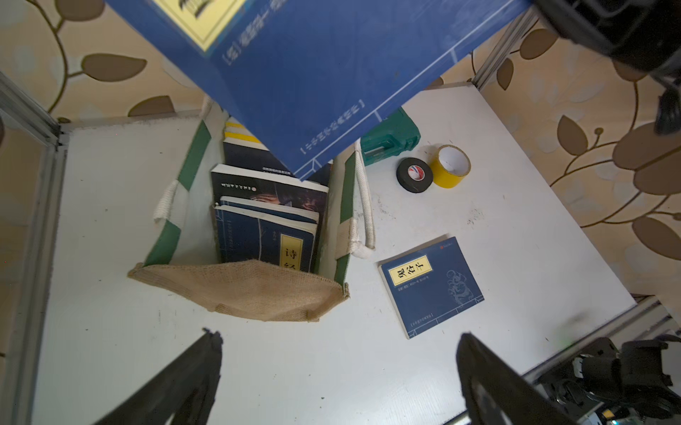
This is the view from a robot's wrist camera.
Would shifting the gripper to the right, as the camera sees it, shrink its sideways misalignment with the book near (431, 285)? yes
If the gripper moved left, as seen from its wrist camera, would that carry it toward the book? no
